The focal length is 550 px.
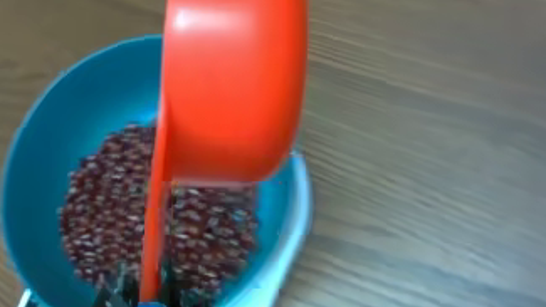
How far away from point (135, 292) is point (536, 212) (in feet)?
1.058

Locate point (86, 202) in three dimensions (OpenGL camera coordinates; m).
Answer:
(-0.116, -0.031, -0.330)

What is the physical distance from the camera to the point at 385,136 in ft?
1.259

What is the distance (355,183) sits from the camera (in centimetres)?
37.5

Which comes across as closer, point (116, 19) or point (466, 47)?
point (466, 47)

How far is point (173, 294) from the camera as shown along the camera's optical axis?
3.41 inches

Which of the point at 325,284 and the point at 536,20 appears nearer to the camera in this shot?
the point at 325,284

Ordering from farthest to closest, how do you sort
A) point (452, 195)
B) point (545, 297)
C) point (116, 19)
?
point (116, 19)
point (452, 195)
point (545, 297)

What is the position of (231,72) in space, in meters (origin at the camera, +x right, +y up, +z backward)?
(-0.008, 0.015, -0.102)

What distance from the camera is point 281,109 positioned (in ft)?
0.352

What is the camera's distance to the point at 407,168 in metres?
0.374

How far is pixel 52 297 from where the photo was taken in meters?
0.277

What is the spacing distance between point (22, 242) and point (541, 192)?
30.4 centimetres

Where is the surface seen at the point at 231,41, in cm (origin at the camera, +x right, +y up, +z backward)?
(-0.8, 2.1, -10.2)

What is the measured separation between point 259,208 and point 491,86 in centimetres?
17.7

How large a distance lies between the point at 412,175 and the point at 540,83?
0.334 feet

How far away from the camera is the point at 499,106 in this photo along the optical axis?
0.381 metres

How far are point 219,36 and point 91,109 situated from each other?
0.853 feet

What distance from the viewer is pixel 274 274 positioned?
33.9 cm

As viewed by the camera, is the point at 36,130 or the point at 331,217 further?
the point at 331,217

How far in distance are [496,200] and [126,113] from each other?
9.25 inches

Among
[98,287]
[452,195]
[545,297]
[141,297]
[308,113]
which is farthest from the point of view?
[308,113]

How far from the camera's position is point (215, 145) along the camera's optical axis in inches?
4.19
